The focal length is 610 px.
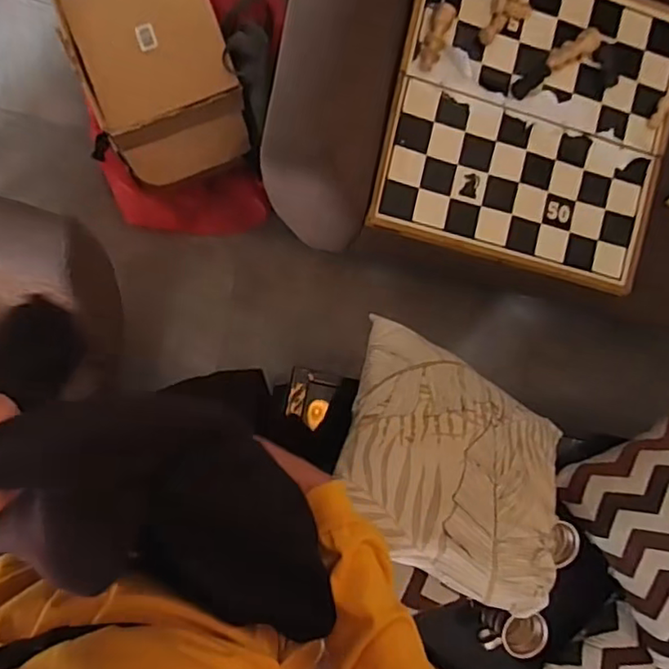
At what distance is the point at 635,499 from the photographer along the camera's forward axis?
2.885ft

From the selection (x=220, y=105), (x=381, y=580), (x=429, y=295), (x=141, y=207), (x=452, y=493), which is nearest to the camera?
(x=381, y=580)

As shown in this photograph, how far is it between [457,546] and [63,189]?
1.168 m

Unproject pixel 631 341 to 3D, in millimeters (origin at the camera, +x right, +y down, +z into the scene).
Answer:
(801, 31, 1652)

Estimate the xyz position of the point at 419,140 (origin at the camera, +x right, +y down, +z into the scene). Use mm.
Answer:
(143, -311, 1077)

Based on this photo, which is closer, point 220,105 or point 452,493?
point 452,493

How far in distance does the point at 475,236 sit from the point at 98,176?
2.781 ft

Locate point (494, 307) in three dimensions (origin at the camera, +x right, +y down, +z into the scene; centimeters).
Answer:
(39.0, -5.5, 150.6)

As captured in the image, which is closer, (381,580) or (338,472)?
(381,580)

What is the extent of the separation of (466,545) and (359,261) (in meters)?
0.839

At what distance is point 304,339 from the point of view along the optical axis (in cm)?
143.1

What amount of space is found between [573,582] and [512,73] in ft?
2.833

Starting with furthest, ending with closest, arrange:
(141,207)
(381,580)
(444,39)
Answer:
1. (141,207)
2. (444,39)
3. (381,580)

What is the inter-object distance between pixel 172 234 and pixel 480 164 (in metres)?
0.675

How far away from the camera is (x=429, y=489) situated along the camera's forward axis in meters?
0.746

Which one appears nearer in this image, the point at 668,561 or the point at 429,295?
the point at 668,561

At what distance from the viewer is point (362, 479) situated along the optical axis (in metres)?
0.747

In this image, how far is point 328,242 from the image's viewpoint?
1.050 m

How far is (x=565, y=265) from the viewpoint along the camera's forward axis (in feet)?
3.641

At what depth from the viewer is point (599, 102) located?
3.725 feet

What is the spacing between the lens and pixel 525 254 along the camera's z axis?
1.089 m

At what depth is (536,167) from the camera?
1124 millimetres

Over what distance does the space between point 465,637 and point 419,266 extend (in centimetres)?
83.0
